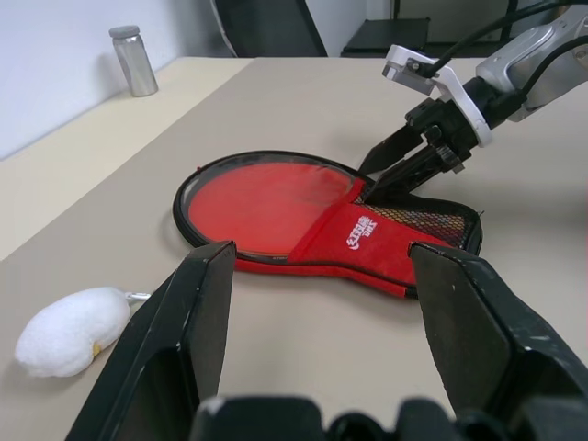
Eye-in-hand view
Query: What would you say the width of the small white fluffy tag is?
A) 4 cm
B) 9 cm
C) 17 cm
Result: A
